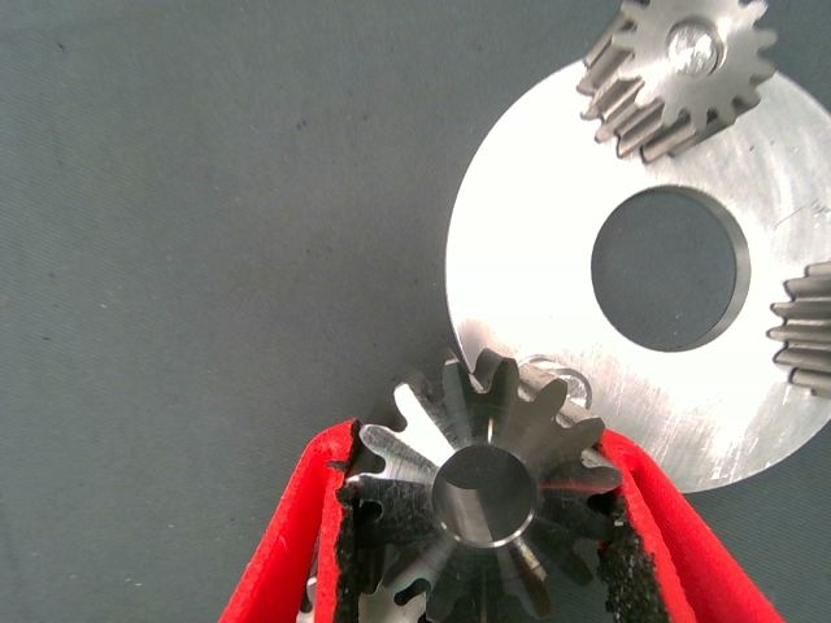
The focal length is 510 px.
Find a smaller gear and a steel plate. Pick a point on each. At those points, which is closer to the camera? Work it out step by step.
Smaller gear: pixel (483, 501), depth ~ 7.4 cm
Steel plate: pixel (520, 234), depth ~ 15.4 cm
Comparison: 7.4 < 15.4
Closer to the camera: smaller gear
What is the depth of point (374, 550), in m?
0.077
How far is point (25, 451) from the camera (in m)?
0.155
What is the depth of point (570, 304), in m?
0.155
